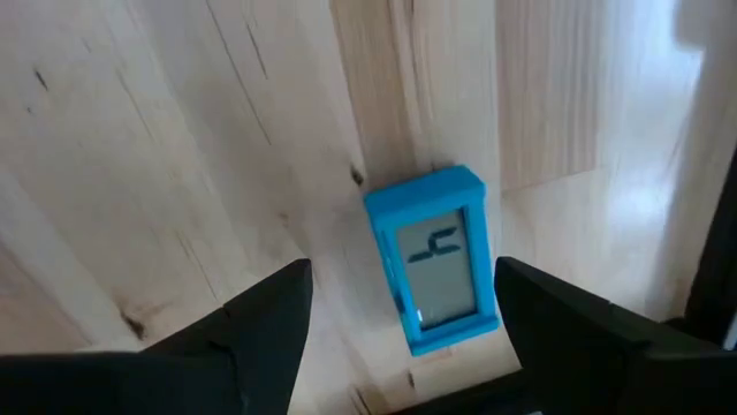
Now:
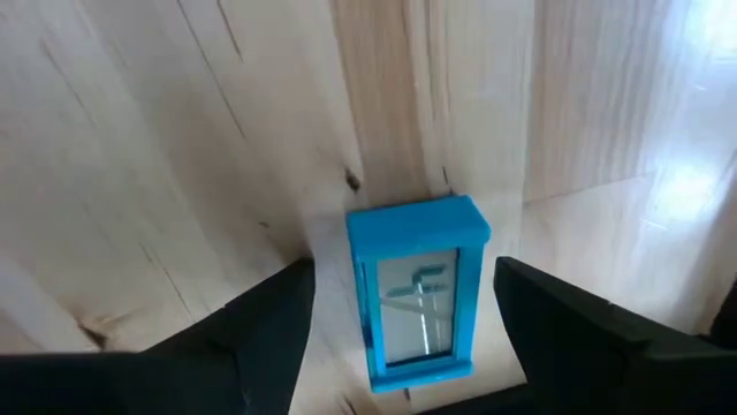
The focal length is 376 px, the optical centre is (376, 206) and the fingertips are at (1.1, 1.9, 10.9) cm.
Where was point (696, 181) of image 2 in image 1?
[646, 172]
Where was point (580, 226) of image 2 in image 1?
[553, 214]
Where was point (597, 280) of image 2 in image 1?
[575, 264]
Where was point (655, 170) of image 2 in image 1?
[611, 162]
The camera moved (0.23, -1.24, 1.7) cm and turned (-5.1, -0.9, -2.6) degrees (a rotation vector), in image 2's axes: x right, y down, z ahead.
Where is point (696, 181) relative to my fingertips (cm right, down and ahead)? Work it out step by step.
Same point in image 1: (646, 172)
Lens distortion: small
Corrected for the turn = (646, 172) rotated by (5.1, 0.9, 2.6) degrees = (660, 150)
Parallax in x = 660 - 696 = -36 px
Pixels from centre = 660 - 376 = 284 px
Depth = (focal length × move right - pixels from centre × move ahead) / parallax = (376 × 0.23 - 284 × 1.7) / (-36) = (86.48 - 482.8) / (-36) = -396.32 / (-36) = 11.0 cm
Right of the camera = (x - centre x) × depth / focal length = (696 - 376) × 11.0 / 376 = 9.4 cm
Down from the camera = (y - centre y) × depth / focal length = (181 - 206) × 11.0 / 376 = -0.7 cm
From the fingertips = (right, down, depth) - fingertips = (9.4, -0.7, 11.0) - (1.1, 1.9, 10.9) = (8.3, -2.6, 0.1) cm
Between the fingers? no
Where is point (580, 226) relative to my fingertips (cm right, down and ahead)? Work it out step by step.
Same point in image 1: (553, 214)
Lens distortion: small
Corrected for the turn = (553, 214) rotated by (5.1, 0.9, 2.6) degrees = (561, 189)
Parallax in y = 189 - 226 = -37 px
Pixels from centre = 189 - 206 = -17 px
Depth = (focal length × move down - pixels from centre × move ahead) / parallax = (376 × (-1.24) - (-17) × 1.7) / (-37) = (-466.24 - (-28.9)) / (-37) = -437.34 / (-37) = 11.8 cm
Right of the camera = (x - centre x) × depth / focal length = (580 - 376) × 11.8 / 376 = 6.4 cm
Down from the camera = (y - centre y) × depth / focal length = (226 - 206) × 11.8 / 376 = 0.6 cm
From the fingertips = (right, down, depth) - fingertips = (6.4, 0.6, 11.8) - (1.1, 1.9, 10.9) = (5.3, -1.3, 0.9) cm
Between the fingers? no
